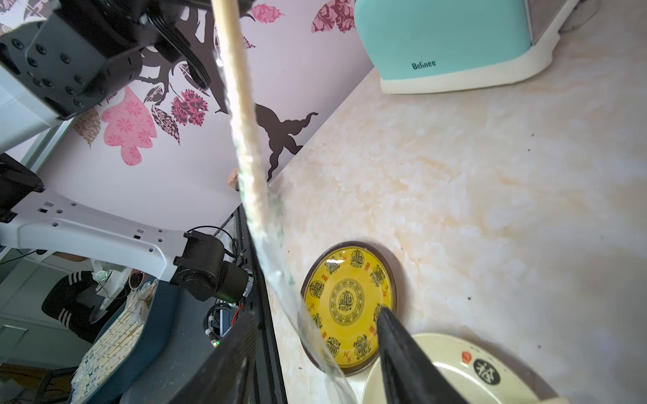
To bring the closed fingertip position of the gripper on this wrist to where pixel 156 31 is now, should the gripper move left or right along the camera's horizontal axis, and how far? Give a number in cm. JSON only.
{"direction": "left", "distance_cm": 12.3}

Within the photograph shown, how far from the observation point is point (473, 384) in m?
0.19

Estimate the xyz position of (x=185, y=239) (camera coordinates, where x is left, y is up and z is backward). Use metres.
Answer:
(0.221, -0.072, -0.386)

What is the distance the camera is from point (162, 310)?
22.93 inches

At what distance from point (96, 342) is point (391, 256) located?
801mm

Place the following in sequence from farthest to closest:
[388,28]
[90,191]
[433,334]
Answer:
1. [90,191]
2. [388,28]
3. [433,334]

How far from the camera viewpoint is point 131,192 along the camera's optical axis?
614mm

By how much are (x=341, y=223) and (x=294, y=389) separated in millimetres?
224

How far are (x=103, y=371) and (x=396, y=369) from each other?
0.76m

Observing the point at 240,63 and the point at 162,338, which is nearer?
the point at 240,63

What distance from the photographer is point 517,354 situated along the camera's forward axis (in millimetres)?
183

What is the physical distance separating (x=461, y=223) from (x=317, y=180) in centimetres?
30.5

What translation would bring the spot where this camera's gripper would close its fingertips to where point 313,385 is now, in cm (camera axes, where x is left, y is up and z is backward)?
(0.2, -16.8, -18.2)

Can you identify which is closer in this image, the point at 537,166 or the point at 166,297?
the point at 537,166

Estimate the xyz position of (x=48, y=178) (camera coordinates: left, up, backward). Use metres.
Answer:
(0.642, 0.034, -0.544)

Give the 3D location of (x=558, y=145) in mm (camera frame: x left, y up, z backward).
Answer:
(-259, 48, -241)

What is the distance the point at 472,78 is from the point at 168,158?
2.249 ft

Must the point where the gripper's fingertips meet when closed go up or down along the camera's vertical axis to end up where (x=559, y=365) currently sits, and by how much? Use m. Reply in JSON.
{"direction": "down", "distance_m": 0.068}

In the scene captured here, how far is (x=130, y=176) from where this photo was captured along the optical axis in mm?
599

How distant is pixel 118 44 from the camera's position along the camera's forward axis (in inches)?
7.26

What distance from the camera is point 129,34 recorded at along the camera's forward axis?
0.599ft

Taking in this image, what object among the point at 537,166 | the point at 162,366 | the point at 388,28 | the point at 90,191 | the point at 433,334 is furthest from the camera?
the point at 90,191

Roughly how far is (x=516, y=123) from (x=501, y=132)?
1.7 cm

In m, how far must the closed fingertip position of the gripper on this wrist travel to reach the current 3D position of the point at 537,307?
0.21

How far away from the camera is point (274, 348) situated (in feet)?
1.13

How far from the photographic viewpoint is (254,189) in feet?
0.24

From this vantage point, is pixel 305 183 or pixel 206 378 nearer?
pixel 206 378
